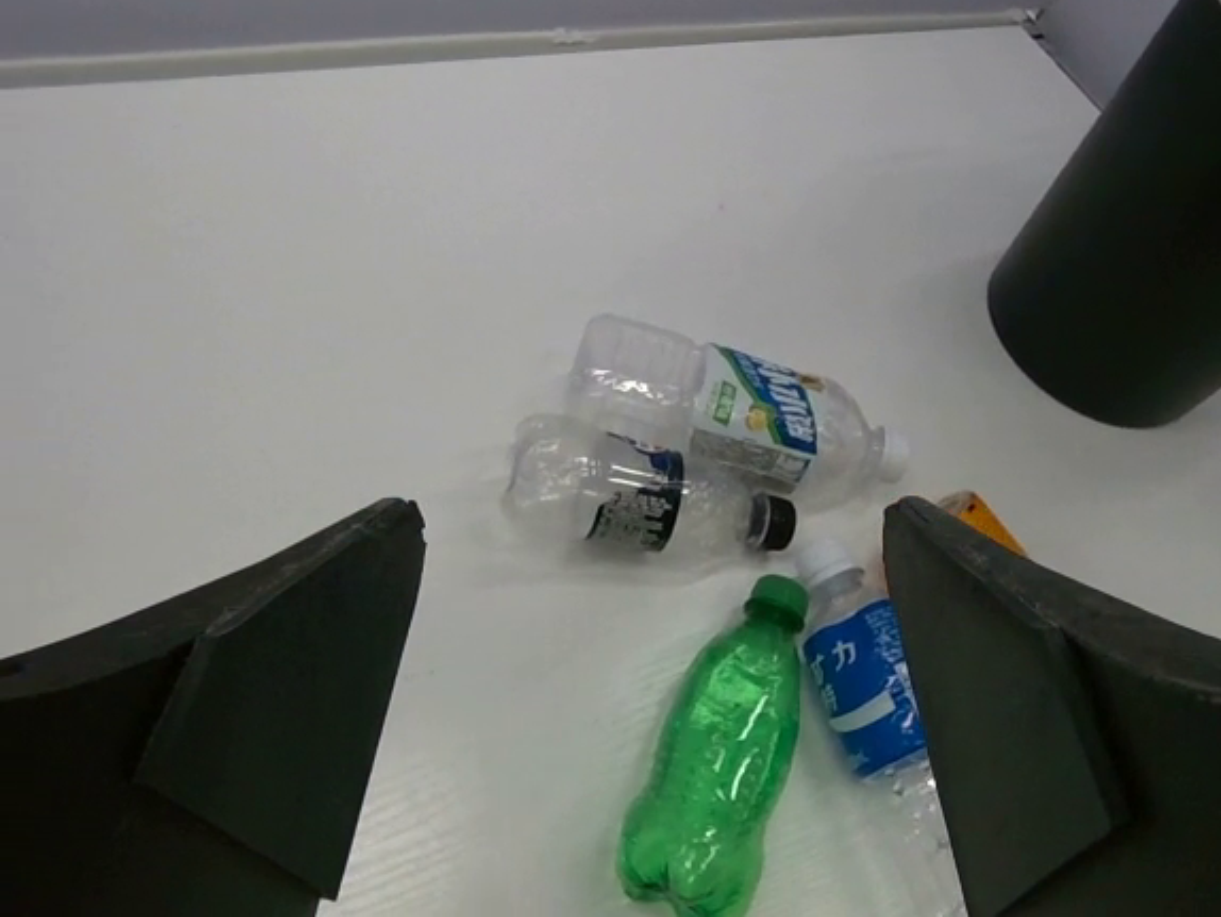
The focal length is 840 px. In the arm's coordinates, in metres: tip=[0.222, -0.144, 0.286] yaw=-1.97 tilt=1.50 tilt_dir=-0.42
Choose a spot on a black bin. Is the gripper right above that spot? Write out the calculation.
Black bin: pixel (1192, 215)
Spot straight below the gripper: (551, 800)
Gap right in the picture: about 0.316 m
Gap up in the picture: about 0.275 m
Picture right, in the arm's axes = (cos(yaw), sin(yaw)) = (cos(-1.97), sin(-1.97)) = (-0.389, -0.921)
Picture up, in the arm's axes = (-sin(yaw), cos(yaw)) = (0.921, -0.389)
Move = gap right * picture right + gap up * picture up = 0.316 * (-0.389, -0.921) + 0.275 * (0.921, -0.389) = (0.130, -0.398) m
New position = tip + move = (0.222, -0.144) + (0.130, -0.398) = (0.352, -0.542) m
Distance to move = sqrt(0.130^2 + (-0.398)^2) = 0.419 m
Lined up (within 0.02 m)? 0.419 >= 0.02, so no
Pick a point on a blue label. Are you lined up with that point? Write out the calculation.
Blue label: pixel (862, 673)
Spot straight below the gripper: (551, 800)
Gap right in the picture: about 0.136 m
Gap up in the picture: about 0.050 m
Picture right, in the arm's axes = (cos(yaw), sin(yaw)) = (cos(-1.97), sin(-1.97)) = (-0.389, -0.921)
Picture up, in the arm's axes = (-sin(yaw), cos(yaw)) = (0.921, -0.389)
Move = gap right * picture right + gap up * picture up = 0.136 * (-0.389, -0.921) + 0.050 * (0.921, -0.389) = (-0.007, -0.145) m
New position = tip + move = (0.222, -0.144) + (-0.007, -0.145) = (0.215, -0.289) m
Distance to move = sqrt((-0.007)^2 + (-0.145)^2) = 0.145 m
Lined up (within 0.02 m)? 0.145 >= 0.02, so no
